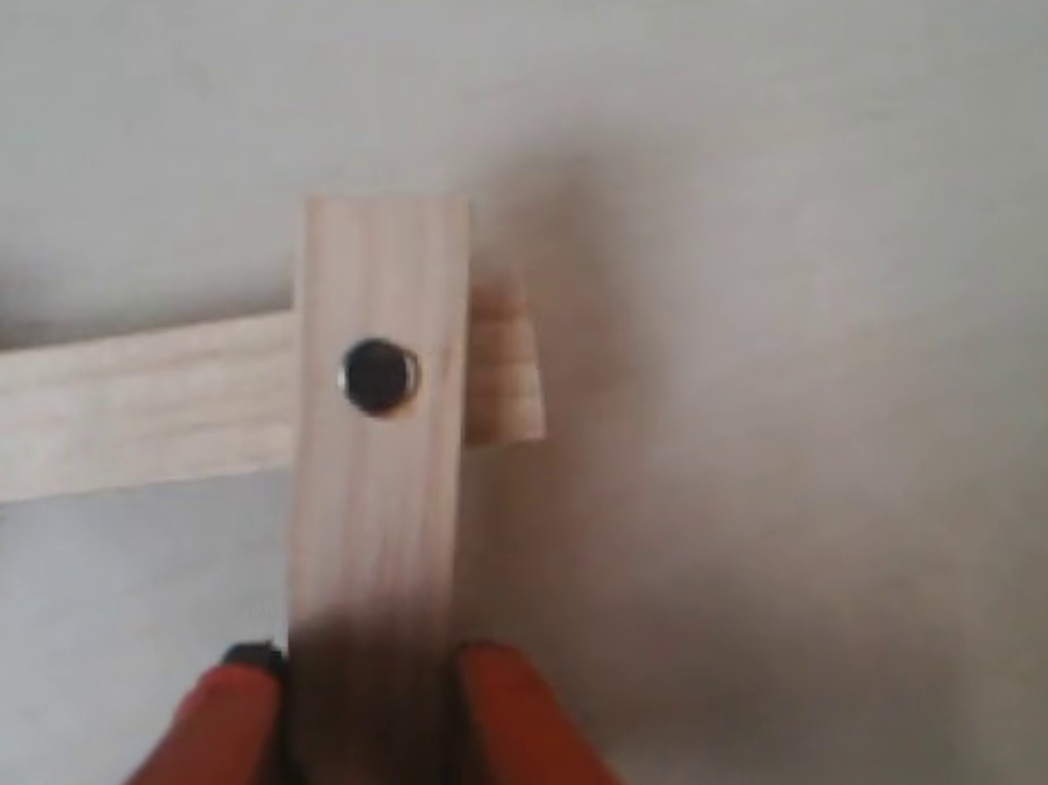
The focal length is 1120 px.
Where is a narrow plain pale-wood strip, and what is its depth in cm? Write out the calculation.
Position in the image: (384, 262)
Edges: (292, 605), (451, 610)
Size in pixels = sqrt((451 - 292)^2 + (610 - 605)^2) = 159 px
True size: about 1.5 cm
Depth = focal length * true size / size in pixels = 1120 * 1.5 / 159 = 10.6 cm
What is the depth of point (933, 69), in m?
0.125
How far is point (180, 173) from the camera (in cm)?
13.9
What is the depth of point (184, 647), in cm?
14.2
